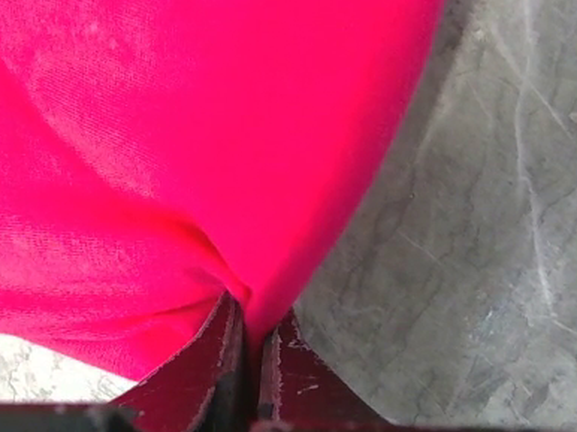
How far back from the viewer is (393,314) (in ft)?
0.482

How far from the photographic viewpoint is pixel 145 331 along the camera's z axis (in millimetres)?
153

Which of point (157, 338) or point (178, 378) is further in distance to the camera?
point (157, 338)

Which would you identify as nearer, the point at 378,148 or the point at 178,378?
the point at 178,378

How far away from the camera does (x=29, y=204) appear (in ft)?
0.495

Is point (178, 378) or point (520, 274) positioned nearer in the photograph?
point (178, 378)

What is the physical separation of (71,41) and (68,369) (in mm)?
92

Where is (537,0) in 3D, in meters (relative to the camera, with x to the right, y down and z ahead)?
(0.055, -0.047, 0.130)

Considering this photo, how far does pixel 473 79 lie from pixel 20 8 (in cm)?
11.2

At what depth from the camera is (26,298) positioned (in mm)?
157

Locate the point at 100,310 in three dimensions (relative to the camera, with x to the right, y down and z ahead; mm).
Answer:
(-49, 25, 153)

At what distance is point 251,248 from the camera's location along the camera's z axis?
0.139 meters

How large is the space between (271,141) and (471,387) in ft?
0.259

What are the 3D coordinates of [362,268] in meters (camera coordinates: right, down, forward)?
(0.019, 0.013, 0.147)

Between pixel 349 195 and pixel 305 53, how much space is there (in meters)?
0.034

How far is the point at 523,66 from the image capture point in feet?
0.436

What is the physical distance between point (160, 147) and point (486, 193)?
0.079 meters

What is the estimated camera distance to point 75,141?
14.9 centimetres

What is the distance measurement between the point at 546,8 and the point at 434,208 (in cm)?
5.0

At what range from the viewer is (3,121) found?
15.3cm

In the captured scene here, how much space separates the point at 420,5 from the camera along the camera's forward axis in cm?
12.9
